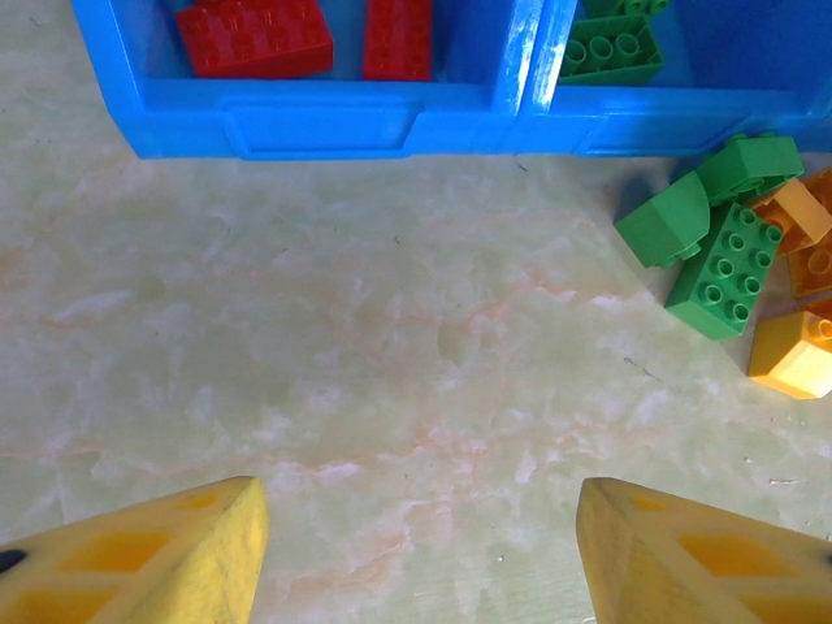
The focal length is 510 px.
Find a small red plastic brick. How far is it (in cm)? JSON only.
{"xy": [264, 39], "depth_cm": 23.2}
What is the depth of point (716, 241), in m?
0.252
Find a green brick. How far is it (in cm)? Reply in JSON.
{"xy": [715, 293], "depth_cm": 24.4}
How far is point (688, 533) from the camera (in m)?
0.069
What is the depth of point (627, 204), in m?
0.272
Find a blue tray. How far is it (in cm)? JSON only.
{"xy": [746, 68], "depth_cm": 26.2}
